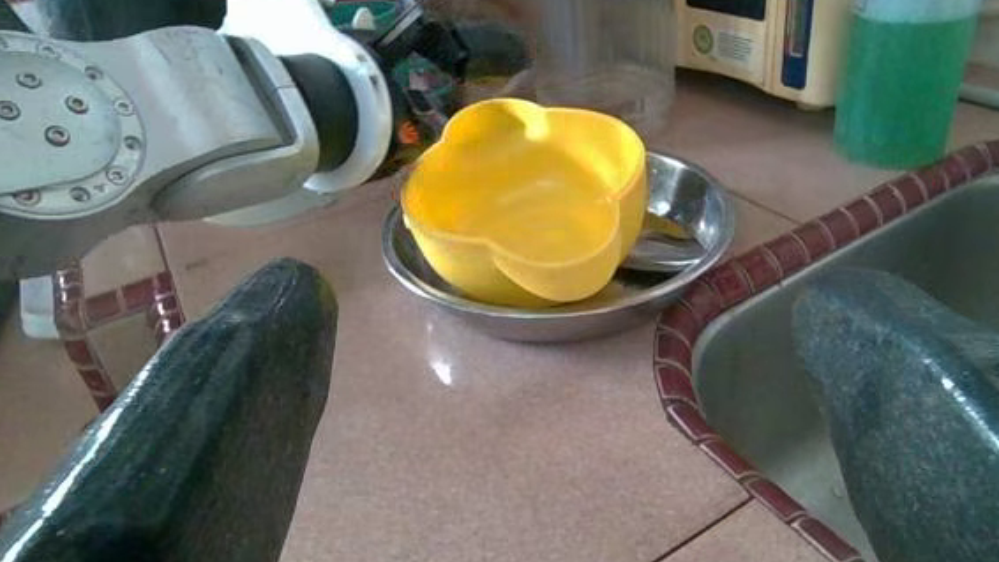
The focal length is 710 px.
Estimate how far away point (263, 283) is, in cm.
8.6
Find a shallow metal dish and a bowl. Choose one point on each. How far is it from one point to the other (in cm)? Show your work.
Shallow metal dish: pixel (687, 195), depth ~ 35.6 cm
Bowl: pixel (526, 202), depth ~ 35.2 cm
Difference across the image ~ 8.1 cm
Depth difference = 35.6 - 35.2 = 0.4 cm
Distance = sqrt(difference across the image**2 + depth difference**2) = sqrt(8.1**2 + 0.4**2) = 8.1 cm
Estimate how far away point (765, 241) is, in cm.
35.6
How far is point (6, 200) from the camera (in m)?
0.185
